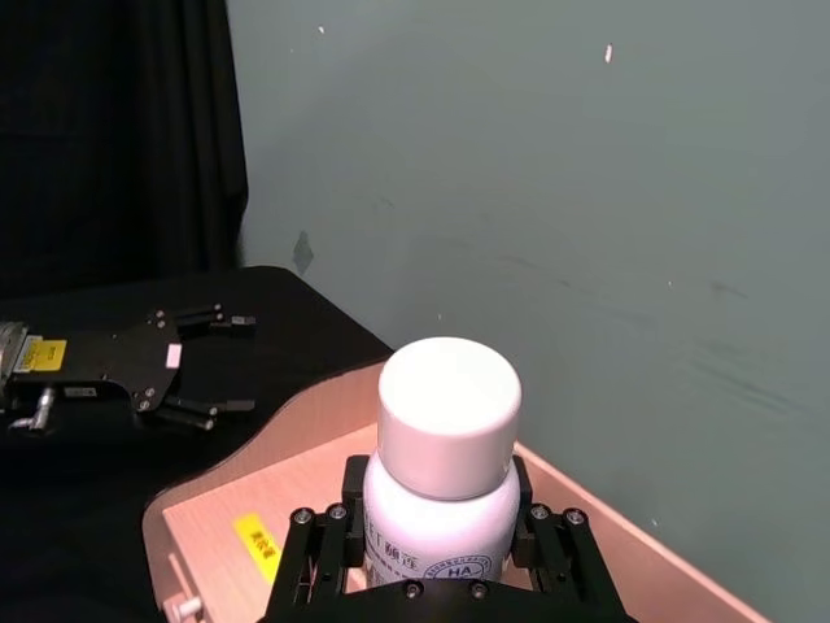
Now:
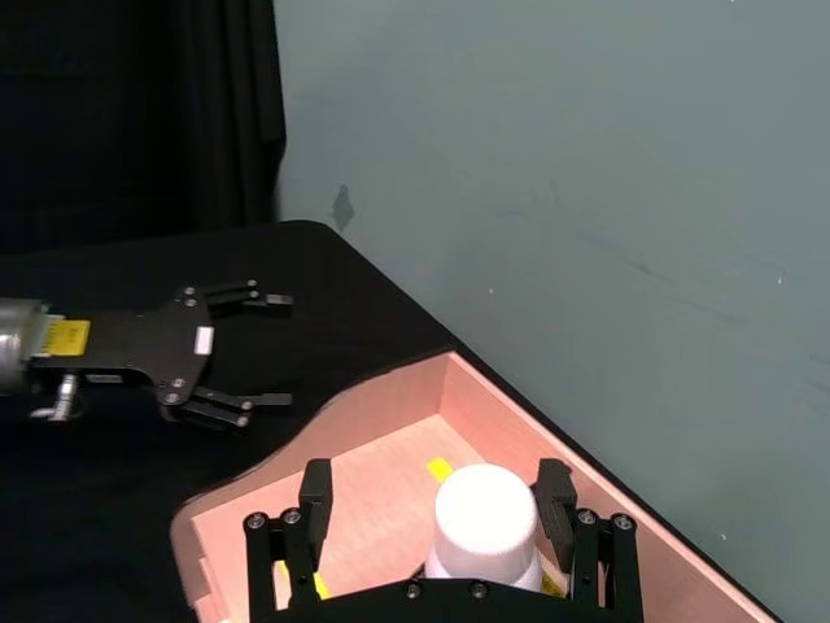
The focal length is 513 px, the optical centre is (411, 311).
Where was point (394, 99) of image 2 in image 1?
[346, 150]
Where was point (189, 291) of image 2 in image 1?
[160, 314]
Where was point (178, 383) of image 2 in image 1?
[149, 392]
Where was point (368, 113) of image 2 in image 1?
[324, 164]
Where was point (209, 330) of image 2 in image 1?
[178, 347]
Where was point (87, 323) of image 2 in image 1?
[64, 342]
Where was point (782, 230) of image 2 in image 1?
[666, 240]
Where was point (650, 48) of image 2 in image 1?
[552, 99]
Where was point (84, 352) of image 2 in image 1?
[62, 367]
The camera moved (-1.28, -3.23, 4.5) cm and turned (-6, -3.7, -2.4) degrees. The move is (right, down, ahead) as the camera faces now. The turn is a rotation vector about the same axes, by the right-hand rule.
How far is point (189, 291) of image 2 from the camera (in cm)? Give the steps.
Same point in image 1: (160, 314)
Lens distortion: small
With the camera's turn undone = (160, 314) rotated by (6, 3.7, 2.4) degrees = (200, 251)
Shift in y = 251 - 291 = -40 px
Pixels from centre = 251 - 311 = -60 px
Depth = (focal length * move down - pixels from centre * move ahead) / shift = (513 * (-3.23) - (-60) * 4.5) / (-40) = (-1656.99 - (-270)) / (-40) = -1386.99 / (-40) = 34.7 cm
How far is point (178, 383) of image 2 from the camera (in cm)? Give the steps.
Same point in image 1: (149, 392)
Lens distortion: small
With the camera's turn undone = (149, 392) rotated by (6, 3.7, 2.4) degrees = (190, 326)
Shift in y = 326 - 383 = -57 px
Pixels from centre = 326 - 311 = 15 px
Depth = (focal length * move down - pixels from centre * move ahead) / shift = (513 * (-3.23) - 15 * 4.5) / (-57) = (-1656.99 - 67.5) / (-57) = -1724.49 / (-57) = 30.3 cm
